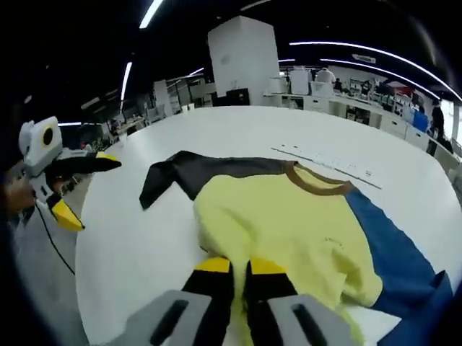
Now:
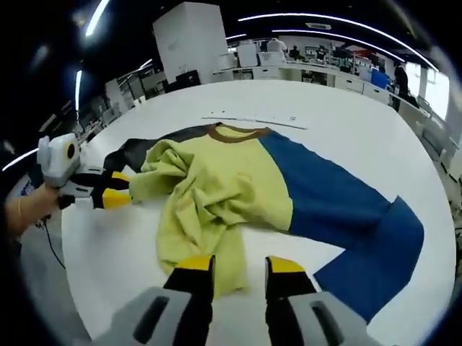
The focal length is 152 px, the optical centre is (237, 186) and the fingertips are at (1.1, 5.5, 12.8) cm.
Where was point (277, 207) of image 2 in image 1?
[367, 285]
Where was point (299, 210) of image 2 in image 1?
[386, 290]
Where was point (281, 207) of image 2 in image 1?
[373, 287]
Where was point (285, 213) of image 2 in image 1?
[375, 293]
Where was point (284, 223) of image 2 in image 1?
[371, 301]
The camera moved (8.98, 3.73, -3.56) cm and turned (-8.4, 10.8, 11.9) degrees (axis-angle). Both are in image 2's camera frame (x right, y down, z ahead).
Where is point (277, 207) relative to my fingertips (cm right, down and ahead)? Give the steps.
Match in image 1: (367, 285)
Lens distortion: too large to triangulate
Depth by eye ≈ 15.2 cm
Right of the camera = (x − centre x) × depth / focal length = (277 − 237) × 15.2 / 152 = 4.0 cm
Down from the camera = (y − centre y) × depth / focal length = (207 − 186) × 15.2 / 152 = 2.1 cm
From the fingertips = (right, down, depth) − fingertips = (4.0, 2.1, 15.2) − (1.1, 5.5, 12.8) = (2.9, -3.4, 2.4) cm
Would the fingertips close on that exact spot? no
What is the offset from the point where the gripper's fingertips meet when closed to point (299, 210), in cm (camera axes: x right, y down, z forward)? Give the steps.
Match in image 1: (386, 290)
Lens distortion: too large to triangulate
Depth by eye ≈ 14.7 cm
Right of the camera ≈ 6.3 cm
Down from the camera ≈ 2.6 cm
From the fingertips = (right, down, depth) − fingertips = (6.3, 2.6, 14.7) − (1.1, 5.5, 12.8) = (5.2, -2.9, 1.9) cm
Would the fingertips close on that exact spot? no
